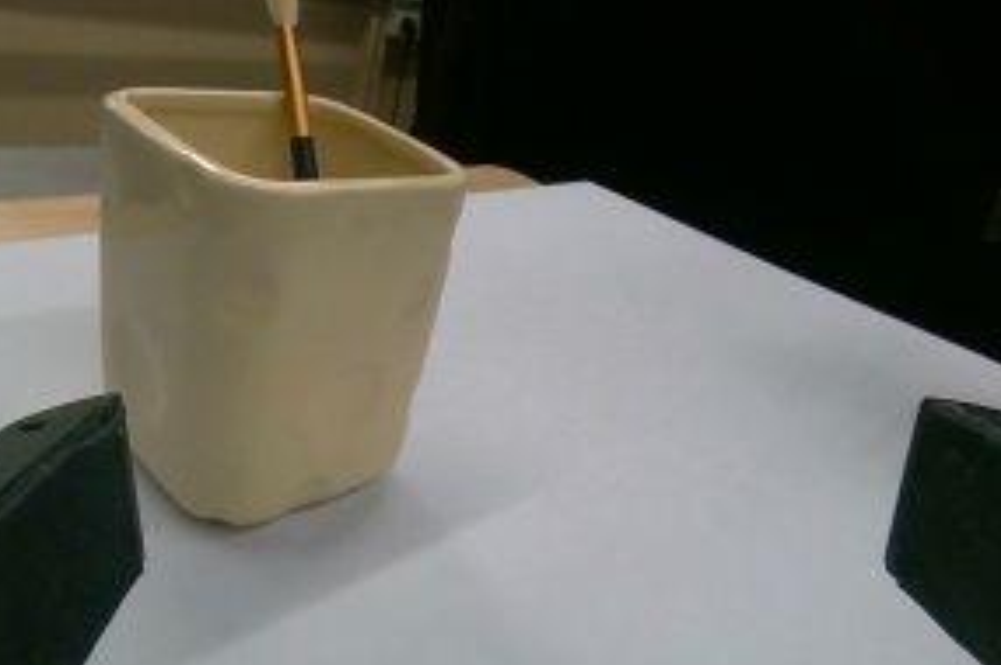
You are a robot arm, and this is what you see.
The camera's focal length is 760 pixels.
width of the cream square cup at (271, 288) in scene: 100 mm
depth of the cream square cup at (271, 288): 188 mm
